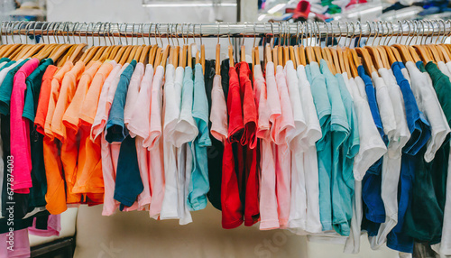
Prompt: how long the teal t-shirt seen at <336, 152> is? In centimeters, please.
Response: 57.9 cm

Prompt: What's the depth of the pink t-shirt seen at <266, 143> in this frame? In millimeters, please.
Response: 1201 mm

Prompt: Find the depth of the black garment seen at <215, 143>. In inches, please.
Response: 49.8 in

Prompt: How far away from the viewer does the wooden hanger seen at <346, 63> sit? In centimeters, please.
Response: 133.4 cm

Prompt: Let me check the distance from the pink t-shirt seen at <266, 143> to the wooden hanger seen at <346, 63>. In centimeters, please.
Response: 45.5 cm

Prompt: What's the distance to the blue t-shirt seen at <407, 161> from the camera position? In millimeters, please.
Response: 1197 mm

